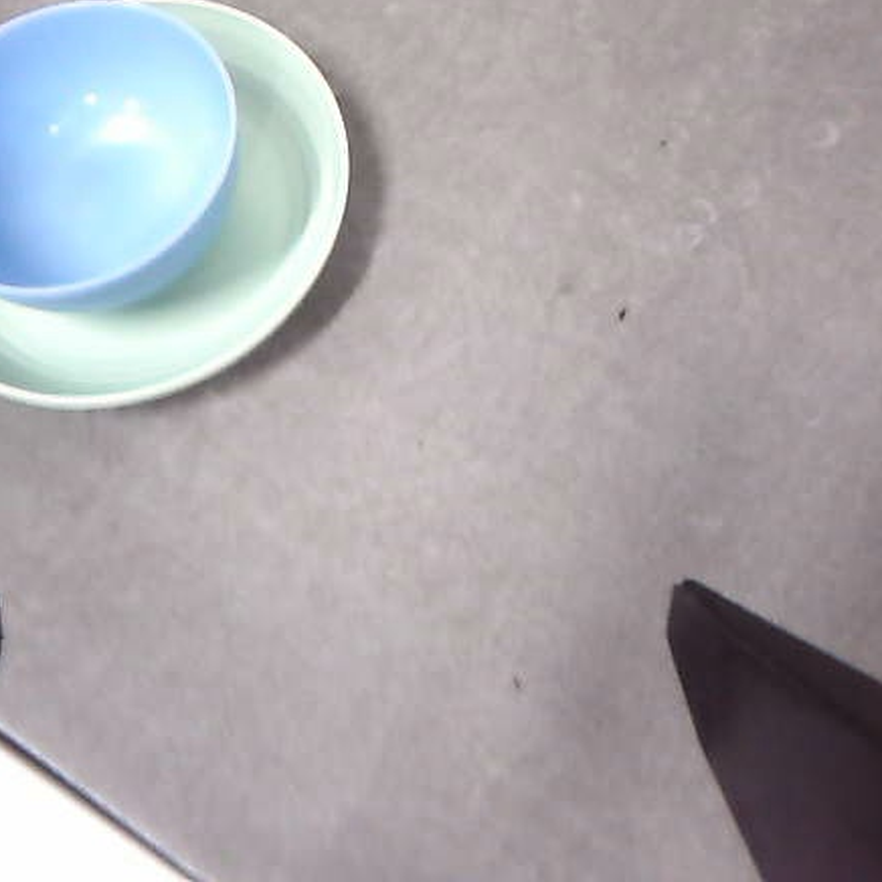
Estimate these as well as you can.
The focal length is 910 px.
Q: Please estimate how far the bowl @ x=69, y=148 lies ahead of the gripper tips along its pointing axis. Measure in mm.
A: approx. 310 mm
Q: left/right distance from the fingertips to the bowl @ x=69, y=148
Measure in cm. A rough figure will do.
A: left 12 cm
